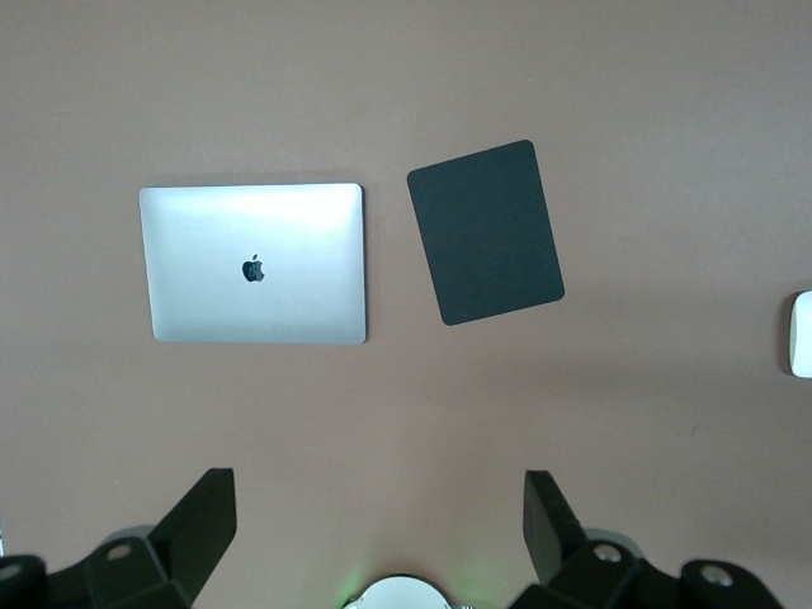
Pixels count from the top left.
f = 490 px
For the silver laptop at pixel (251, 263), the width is 21 cm.
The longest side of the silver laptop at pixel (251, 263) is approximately 30 cm.
